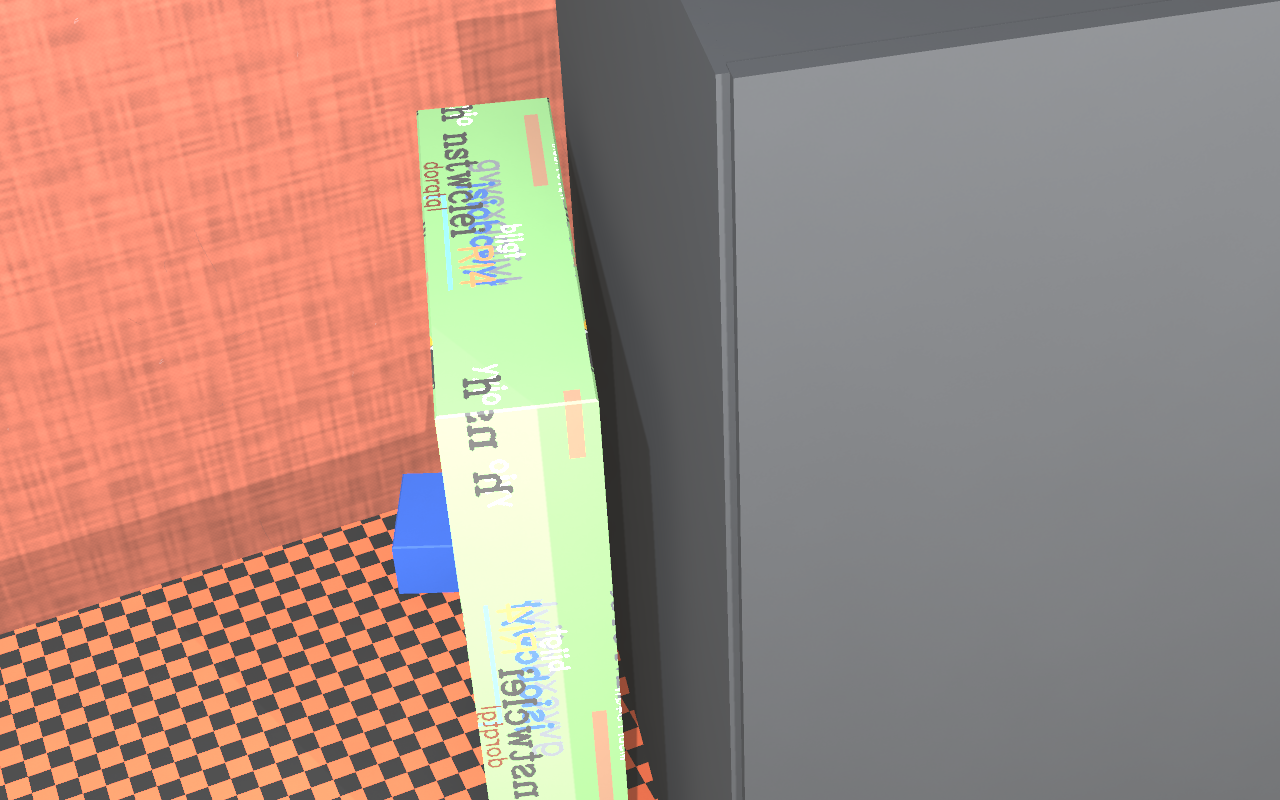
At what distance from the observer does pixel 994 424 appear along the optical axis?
56.2cm

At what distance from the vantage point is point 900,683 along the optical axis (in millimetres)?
623

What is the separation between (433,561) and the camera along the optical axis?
969 mm

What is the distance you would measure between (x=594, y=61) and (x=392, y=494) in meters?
0.711

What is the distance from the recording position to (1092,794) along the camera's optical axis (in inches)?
26.73

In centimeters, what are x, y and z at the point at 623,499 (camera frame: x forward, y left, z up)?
(82.1, 0.7, -4.1)

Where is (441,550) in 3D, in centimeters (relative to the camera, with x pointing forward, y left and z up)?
(96.4, 9.7, -7.4)

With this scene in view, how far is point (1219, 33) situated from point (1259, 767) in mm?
302

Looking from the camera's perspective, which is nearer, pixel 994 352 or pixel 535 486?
pixel 994 352

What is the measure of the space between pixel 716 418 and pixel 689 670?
0.171 metres

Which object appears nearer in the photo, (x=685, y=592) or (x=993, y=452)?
(x=993, y=452)

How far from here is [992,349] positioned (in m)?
0.544

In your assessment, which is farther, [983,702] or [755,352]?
[983,702]

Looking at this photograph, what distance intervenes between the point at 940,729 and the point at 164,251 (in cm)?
68.7

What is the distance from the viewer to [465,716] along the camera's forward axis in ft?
3.015

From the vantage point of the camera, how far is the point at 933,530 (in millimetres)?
584

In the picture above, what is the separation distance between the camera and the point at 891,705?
2.063 feet

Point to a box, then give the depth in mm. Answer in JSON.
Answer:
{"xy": [521, 452], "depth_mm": 646}
